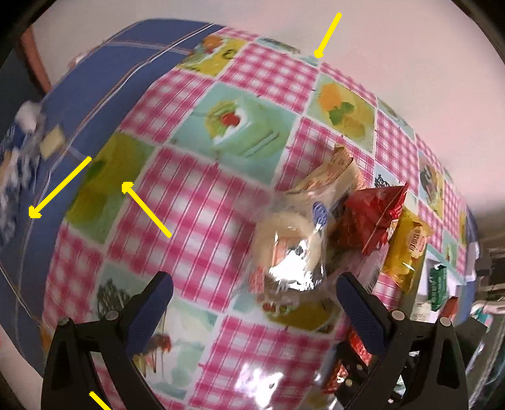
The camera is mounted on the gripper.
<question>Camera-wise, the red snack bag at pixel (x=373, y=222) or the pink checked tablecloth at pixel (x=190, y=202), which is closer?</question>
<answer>The red snack bag</answer>
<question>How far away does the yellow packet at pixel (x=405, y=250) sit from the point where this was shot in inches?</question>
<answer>6.8 inches</answer>
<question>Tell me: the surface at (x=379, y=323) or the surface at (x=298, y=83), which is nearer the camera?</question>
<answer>The surface at (x=379, y=323)</answer>
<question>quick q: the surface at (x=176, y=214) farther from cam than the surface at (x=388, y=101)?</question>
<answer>No</answer>
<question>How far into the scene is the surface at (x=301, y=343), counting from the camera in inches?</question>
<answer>6.3 inches</answer>
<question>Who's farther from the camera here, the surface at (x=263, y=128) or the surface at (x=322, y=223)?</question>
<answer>The surface at (x=263, y=128)</answer>
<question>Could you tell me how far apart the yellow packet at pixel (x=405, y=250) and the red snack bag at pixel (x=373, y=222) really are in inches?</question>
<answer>3.8 inches</answer>
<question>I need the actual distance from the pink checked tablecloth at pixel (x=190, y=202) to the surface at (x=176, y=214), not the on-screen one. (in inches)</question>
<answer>0.6 inches</answer>
